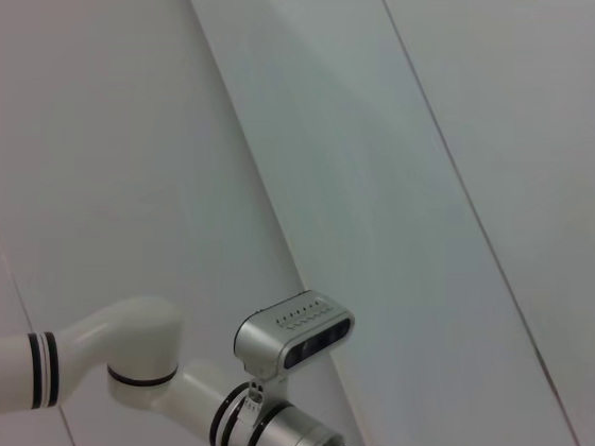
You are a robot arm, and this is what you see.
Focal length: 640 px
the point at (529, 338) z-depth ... 64 centimetres
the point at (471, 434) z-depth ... 72 centimetres
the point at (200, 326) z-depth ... 86 centimetres
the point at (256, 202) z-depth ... 91 centimetres
